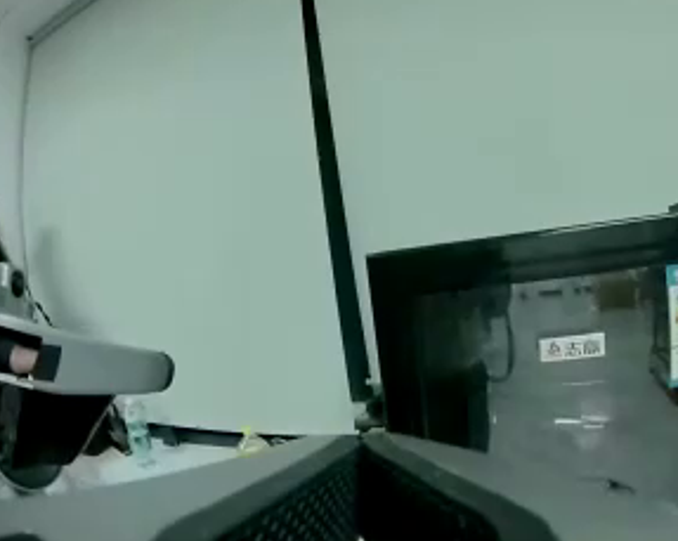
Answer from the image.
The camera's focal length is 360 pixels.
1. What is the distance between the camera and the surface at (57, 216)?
4.4 feet
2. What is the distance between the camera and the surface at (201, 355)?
3.7 feet
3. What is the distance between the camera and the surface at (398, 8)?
2.9 feet
